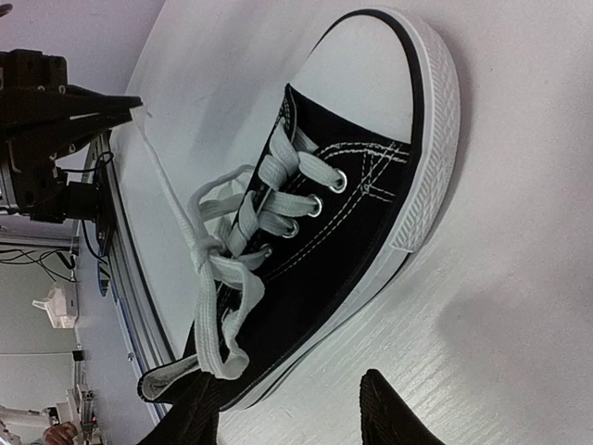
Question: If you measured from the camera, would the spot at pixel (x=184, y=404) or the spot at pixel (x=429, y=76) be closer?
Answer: The spot at pixel (x=184, y=404).

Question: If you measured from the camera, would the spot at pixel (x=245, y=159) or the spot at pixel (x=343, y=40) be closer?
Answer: The spot at pixel (x=343, y=40).

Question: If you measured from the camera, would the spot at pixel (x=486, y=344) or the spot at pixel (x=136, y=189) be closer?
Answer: The spot at pixel (x=486, y=344).

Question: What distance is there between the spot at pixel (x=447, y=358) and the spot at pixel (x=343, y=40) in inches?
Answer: 5.4 in.

